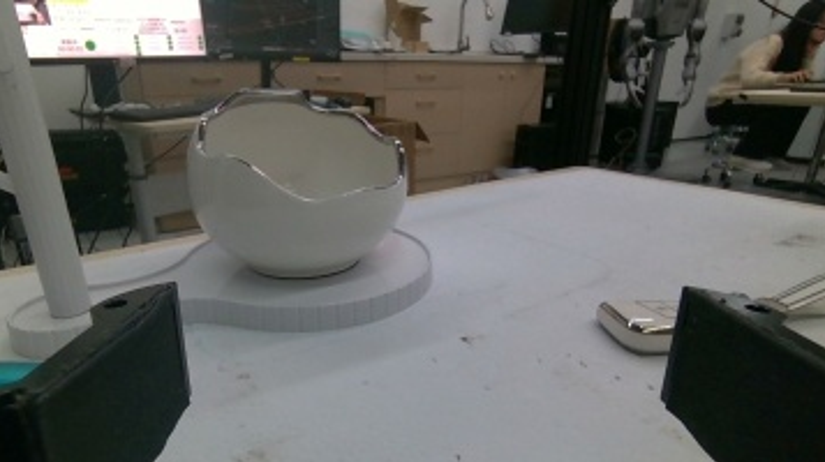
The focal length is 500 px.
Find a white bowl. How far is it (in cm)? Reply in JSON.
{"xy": [303, 181], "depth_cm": 35.9}
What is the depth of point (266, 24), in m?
1.688
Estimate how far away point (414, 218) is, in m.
0.477
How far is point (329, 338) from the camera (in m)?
0.269
